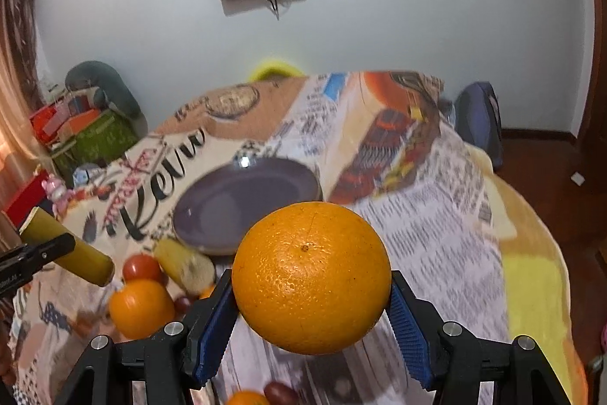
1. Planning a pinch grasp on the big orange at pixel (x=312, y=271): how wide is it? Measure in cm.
5.9 cm
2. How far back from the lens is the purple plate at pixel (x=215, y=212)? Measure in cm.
Somewhere near 34.0 cm.
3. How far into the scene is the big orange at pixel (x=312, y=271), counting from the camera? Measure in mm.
The big orange at pixel (x=312, y=271) sits about 86 mm away.
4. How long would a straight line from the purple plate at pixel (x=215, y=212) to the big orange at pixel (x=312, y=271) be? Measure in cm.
Around 28.3 cm.
